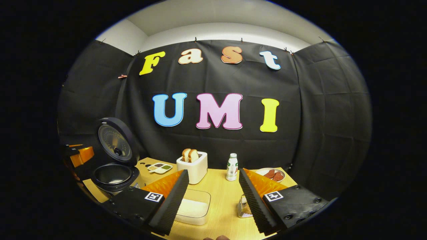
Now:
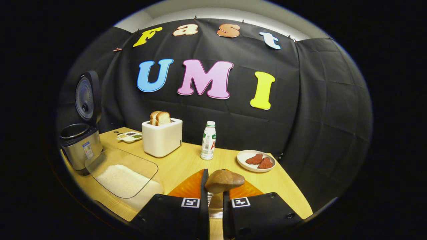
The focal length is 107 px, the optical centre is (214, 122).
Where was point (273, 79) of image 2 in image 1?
[278, 103]
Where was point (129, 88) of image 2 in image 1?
[146, 121]
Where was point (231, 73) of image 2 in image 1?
[241, 105]
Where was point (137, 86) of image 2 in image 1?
[156, 120]
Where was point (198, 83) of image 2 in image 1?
[214, 117]
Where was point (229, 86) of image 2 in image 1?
[241, 117]
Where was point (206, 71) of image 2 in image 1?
[219, 105]
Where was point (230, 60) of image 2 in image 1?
[238, 90]
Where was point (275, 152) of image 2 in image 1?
[286, 164]
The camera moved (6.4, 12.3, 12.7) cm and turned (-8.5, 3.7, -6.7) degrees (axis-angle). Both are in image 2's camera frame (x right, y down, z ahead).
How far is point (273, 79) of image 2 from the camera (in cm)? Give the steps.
Same point in image 1: (278, 103)
Lens distortion: too large to triangulate
Depth by eye ≈ 63.8 cm
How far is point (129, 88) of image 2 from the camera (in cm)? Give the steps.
Same point in image 1: (146, 121)
Lens distortion: too large to triangulate
Depth by eye ≈ 64.4 cm
